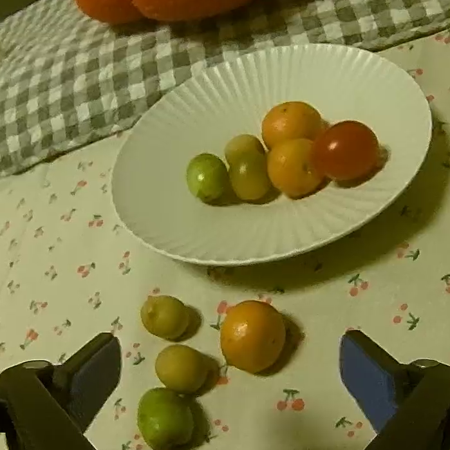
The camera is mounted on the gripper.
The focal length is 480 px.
[request] If someone named the wrong side of the dark red tomato at (346, 150) for the orange at (253, 331) from the camera's view, which side would the error say: left or right?
A: left B: right
[reply] B
[request] In a horizontally mirrored copy of this shot, the orange at (253, 331) sits on which side of the green lime-like fruit at (164, 415), left or right?
A: right B: left
[reply] B
[request] Between saying the dark red tomato at (346, 150) is on the photo's right and saying it is on the photo's left, which is the mistake, the second or the first?
A: the first B: the second
[reply] B
[request] Cropping away the lower part of the picture bit by bit, which of the green lime-like fruit at (164, 415) or the orange at (253, 331) is the last to remain?
A: the green lime-like fruit B: the orange
[reply] B
